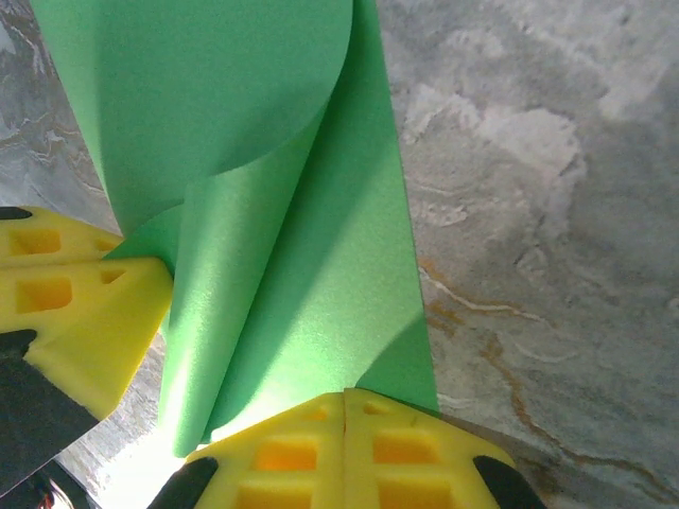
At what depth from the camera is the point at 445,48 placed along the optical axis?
5.6 centimetres

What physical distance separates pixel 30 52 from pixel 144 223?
2.51 inches

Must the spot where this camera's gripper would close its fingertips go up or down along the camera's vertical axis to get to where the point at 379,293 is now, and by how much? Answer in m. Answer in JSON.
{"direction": "up", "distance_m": 0.028}

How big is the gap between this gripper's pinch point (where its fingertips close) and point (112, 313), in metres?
0.059

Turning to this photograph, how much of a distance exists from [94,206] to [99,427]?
161 mm

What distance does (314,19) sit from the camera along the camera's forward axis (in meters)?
0.064

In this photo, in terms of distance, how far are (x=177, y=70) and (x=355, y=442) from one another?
0.081m

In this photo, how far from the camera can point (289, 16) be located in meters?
0.067

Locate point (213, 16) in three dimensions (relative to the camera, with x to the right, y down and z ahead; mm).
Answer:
(-24, -44, 76)

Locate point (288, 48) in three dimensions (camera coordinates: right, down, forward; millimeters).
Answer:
(-9, -35, 69)

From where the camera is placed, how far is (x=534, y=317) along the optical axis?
6.2 centimetres

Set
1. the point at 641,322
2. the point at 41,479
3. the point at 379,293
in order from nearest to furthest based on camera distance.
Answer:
the point at 641,322 < the point at 379,293 < the point at 41,479

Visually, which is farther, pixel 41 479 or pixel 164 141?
pixel 41 479

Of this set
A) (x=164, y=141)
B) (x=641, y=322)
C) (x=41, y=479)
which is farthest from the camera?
(x=41, y=479)

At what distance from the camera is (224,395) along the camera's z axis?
120mm

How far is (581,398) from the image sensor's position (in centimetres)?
6.2

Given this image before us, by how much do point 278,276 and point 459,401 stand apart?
44 millimetres

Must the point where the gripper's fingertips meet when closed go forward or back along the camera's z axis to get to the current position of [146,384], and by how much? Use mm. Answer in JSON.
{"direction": "forward", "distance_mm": 71}

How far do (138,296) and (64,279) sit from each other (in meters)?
0.017

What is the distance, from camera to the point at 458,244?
65mm

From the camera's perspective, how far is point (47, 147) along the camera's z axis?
0.456ft

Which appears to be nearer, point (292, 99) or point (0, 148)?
point (292, 99)

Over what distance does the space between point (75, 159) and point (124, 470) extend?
0.617 feet

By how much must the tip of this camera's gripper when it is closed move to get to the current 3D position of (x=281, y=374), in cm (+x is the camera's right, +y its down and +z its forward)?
(-1.6, -0.6, 0.9)

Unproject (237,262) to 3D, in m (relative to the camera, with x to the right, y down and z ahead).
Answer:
(-0.021, 0.002, 0.084)

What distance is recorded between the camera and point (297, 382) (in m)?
0.100

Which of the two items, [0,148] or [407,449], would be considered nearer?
[407,449]
